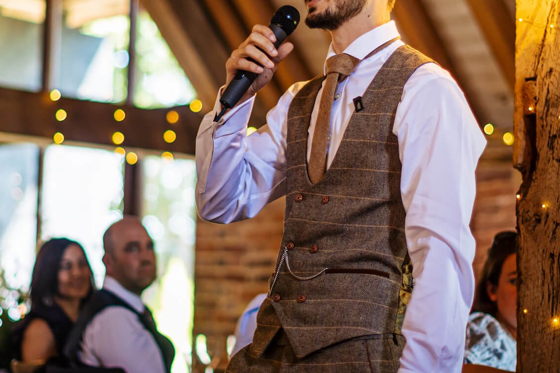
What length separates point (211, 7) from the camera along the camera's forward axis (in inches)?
248

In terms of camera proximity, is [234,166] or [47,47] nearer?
[234,166]

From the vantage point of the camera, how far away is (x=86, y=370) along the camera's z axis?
3326 mm

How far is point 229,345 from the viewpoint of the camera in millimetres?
4788

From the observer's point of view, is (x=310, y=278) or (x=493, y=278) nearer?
(x=310, y=278)

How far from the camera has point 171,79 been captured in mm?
7440

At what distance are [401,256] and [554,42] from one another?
0.66 meters

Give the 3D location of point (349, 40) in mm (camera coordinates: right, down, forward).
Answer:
(134, -284, 2090)

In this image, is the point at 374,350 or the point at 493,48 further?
the point at 493,48

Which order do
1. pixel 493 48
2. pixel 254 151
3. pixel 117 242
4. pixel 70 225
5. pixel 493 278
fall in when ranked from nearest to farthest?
pixel 254 151
pixel 493 278
pixel 117 242
pixel 493 48
pixel 70 225

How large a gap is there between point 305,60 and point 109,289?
2704 millimetres

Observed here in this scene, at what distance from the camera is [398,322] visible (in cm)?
192

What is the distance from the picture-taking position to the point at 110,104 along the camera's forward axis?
6.25m

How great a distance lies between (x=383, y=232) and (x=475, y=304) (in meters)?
1.58

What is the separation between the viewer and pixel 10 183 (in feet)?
28.0

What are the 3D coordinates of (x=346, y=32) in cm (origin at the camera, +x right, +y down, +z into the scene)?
(13, -30, 209)

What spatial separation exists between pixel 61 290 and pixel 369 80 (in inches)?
117

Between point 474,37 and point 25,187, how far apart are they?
4.17 m

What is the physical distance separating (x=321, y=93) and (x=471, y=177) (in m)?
0.35

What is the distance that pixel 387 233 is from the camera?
1929 millimetres

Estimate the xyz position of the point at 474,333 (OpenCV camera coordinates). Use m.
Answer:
(0.55, 0.42, 3.12)

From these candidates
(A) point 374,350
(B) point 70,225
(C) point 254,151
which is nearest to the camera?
(A) point 374,350

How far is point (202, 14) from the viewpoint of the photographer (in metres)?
6.41
